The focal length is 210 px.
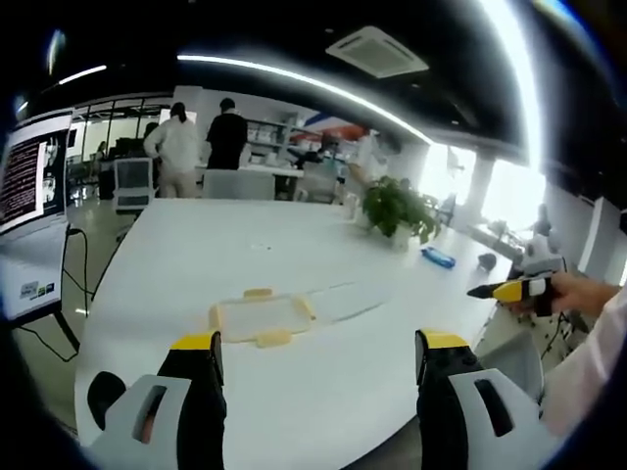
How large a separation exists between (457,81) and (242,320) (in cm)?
352.8

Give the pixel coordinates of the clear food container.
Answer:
(259, 316)

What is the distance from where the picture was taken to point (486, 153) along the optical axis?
11.157 ft

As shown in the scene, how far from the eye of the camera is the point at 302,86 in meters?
4.044

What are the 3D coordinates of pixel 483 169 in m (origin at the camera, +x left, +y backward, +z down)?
(-3.829, -3.558, -1.518)

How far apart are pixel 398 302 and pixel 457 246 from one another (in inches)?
40.18

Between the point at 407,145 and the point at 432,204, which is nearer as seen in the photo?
the point at 432,204

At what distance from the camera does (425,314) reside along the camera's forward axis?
0.471m

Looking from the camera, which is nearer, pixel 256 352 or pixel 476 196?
pixel 256 352

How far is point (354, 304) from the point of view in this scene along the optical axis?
1.559 feet

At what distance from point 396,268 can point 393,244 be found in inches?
7.70

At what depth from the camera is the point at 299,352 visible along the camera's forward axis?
31.5 centimetres

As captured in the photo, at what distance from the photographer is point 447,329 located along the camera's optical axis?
0.416 meters

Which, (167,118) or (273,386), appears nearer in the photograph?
(273,386)

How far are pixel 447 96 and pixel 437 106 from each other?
1.909ft

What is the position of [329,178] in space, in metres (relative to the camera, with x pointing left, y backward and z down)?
(-0.130, -2.639, -0.730)

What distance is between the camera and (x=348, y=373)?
28.6 cm

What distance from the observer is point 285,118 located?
501.0 cm
